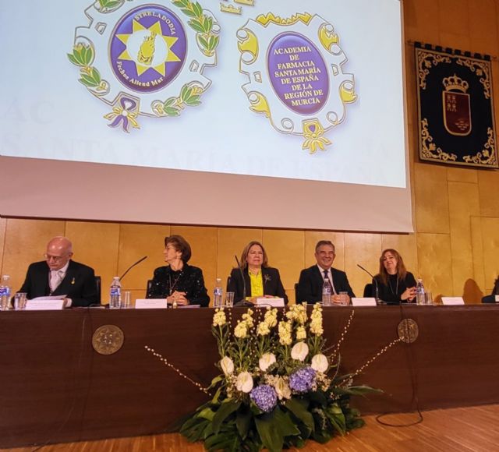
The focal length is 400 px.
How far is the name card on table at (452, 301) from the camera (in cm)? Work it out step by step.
Endpoints: (441, 301), (463, 301)
Physical size ≈ 12.9 cm
Size in the image = 463 - 441 = 22 px
Distance = focal length · physical size / size in the image = 400 · 12.9 / 22 = 234.5 cm
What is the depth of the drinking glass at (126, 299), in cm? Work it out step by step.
Endpoints: (126, 290), (125, 308)
Physical size ≈ 9.3 cm
Size in the image = √((126 - 125)² + (308 - 290)²) = 18 px
Distance = focal length · physical size / size in the image = 400 · 9.3 / 18 = 206.7 cm
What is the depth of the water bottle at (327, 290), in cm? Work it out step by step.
Endpoints: (327, 278), (327, 306)
Physical size ≈ 16.0 cm
Size in the image = 306 - 278 = 28 px
Distance = focal length · physical size / size in the image = 400 · 16.0 / 28 = 228.6 cm
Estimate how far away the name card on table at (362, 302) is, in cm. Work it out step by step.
Endpoints: (351, 302), (376, 301)
Physical size ≈ 13.6 cm
Size in the image = √((376 - 351)² + (302 - 301)²) = 25 px
Distance = focal length · physical size / size in the image = 400 · 13.6 / 25 = 217.6 cm
